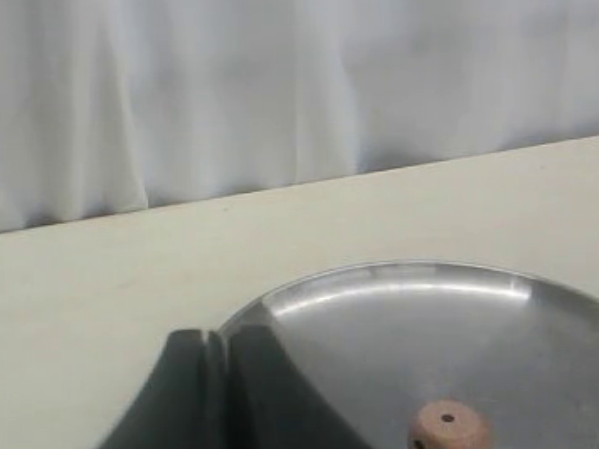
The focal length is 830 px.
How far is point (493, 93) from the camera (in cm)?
72.5
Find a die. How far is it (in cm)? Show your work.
Pixel: (450, 446)
Edge pixels: (409, 444), (488, 444)
Size in the image = 488 − 409 = 79 px
Actual size ≈ 3.4 cm
Distance from the camera = focal length × actual size / size in the image = 830 × 3.4 / 79 = 35.7 cm
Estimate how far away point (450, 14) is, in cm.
68.5
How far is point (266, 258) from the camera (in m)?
0.60
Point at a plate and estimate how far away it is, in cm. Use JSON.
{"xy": [593, 396], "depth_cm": 42.2}
